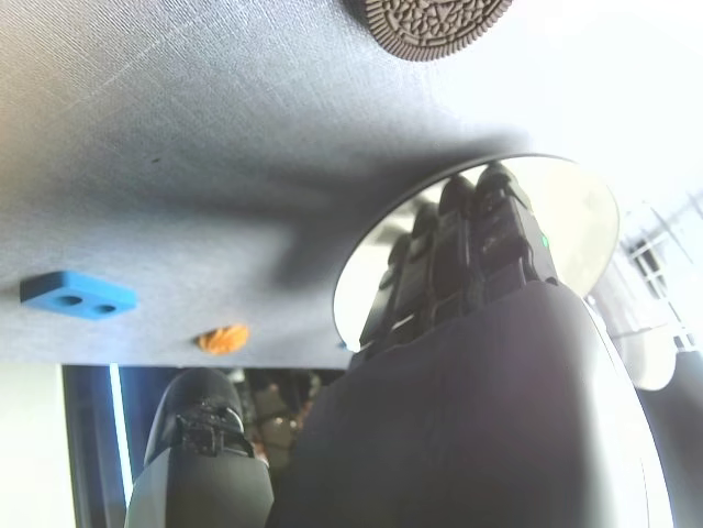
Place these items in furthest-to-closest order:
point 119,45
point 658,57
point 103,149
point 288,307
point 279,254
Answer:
point 288,307 > point 279,254 > point 658,57 > point 103,149 > point 119,45

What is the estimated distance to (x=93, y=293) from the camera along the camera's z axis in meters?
0.17

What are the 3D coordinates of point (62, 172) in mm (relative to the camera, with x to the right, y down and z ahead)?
(-96, -33, 108)

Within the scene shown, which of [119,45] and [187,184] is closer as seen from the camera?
[119,45]

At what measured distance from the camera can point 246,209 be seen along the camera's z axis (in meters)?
0.16

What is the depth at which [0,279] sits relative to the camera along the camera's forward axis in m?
0.15

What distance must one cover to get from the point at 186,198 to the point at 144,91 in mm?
50

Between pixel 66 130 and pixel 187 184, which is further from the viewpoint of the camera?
pixel 187 184

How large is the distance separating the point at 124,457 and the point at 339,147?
0.56m

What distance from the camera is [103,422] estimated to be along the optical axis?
1.591 feet

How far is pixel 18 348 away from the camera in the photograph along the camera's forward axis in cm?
21.2

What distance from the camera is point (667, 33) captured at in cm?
14.0

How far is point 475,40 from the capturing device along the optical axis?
0.10 metres

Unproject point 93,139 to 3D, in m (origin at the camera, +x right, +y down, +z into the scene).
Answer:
(-0.080, -0.040, 0.102)

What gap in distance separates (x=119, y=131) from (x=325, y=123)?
6.2 centimetres

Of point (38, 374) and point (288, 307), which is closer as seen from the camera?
point (288, 307)

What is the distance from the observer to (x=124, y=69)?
8.7cm

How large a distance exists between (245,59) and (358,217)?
0.358ft

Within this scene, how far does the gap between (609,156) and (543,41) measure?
5.46 inches

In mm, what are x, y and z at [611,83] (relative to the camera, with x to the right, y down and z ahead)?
(105, -88, 160)

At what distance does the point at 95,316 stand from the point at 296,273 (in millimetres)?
112

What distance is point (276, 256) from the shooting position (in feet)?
0.69

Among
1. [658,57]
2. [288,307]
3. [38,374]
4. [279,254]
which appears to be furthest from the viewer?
[38,374]
